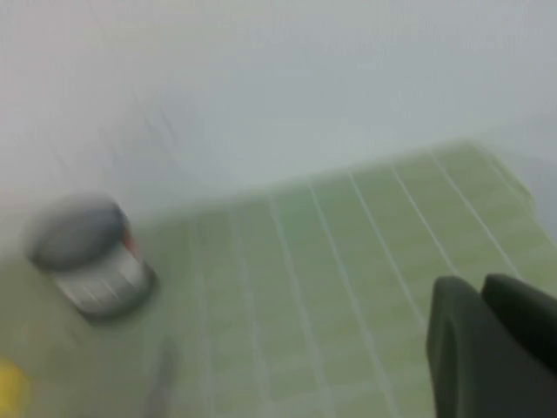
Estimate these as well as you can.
does the camera sit more than 0.7 m from the surface at (x=299, y=53)
=> no
Distance from camera to the surface at (x=457, y=232): does it exceed 1 m?
=> no
Is it more than 0.3 m from the camera to the surface at (x=253, y=258)?
=> yes
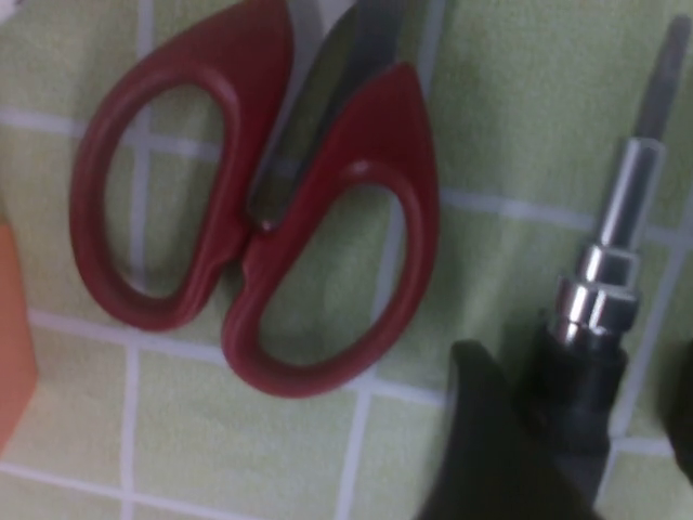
does the camera sit more than 0.081 m from the screwdriver at (x=585, y=359)
=> yes
Distance from camera to the surface at (x=269, y=159): does it exceed 0.2 m?
=> no
Is it more than 0.2 m from the camera to the surface at (x=358, y=310)?
=> no
